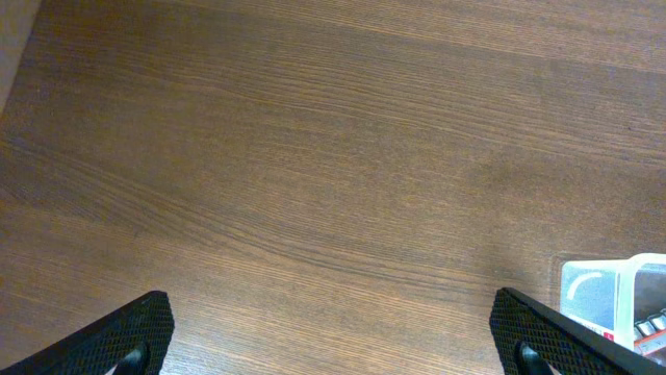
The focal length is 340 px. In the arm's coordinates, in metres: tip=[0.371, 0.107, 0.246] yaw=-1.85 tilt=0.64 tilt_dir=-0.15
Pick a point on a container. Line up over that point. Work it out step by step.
Container: pixel (620, 286)
Where the gripper would land: (355, 266)
Offset right in the image: about 0.187 m
Offset up in the image: about -0.008 m
Image right, in the arm's axes = (cos(yaw), sin(yaw)) = (cos(-1.85), sin(-1.85)) = (-0.276, -0.961)
Image up, in the arm's axes = (-sin(yaw), cos(yaw)) = (0.961, -0.276)
Move = offset right * image right + offset up * image up = 0.187 * (-0.276, -0.961) + (-0.008) * (0.961, -0.276) = (-0.059, -0.177) m
New position = tip + move = (0.371, 0.107) + (-0.059, -0.177) = (0.312, -0.070) m
Distance to move = sqrt((-0.059)^2 + (-0.177)^2) = 0.187 m
Already lined up (within 0.02 m)? 0.187 >= 0.02, so no
